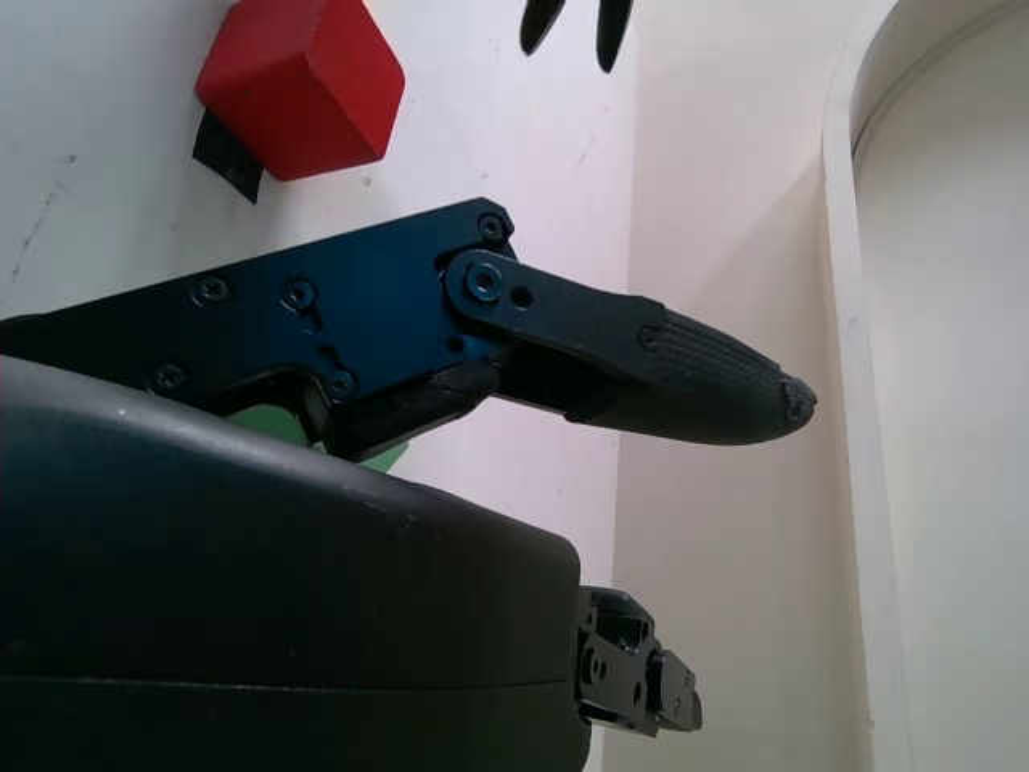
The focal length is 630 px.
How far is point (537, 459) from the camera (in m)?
0.499
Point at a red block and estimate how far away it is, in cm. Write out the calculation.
Pixel: (301, 76)
Opposite edges: (196, 90), (402, 90)
Span in pixels = 402 - 196 = 206 px
Physical span ≈ 7.2 cm
Depth = focal length * physical span / span in pixels = 630 * 7.2 / 206 = 22.0 cm
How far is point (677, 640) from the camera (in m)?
0.715
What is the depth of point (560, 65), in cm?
60.2
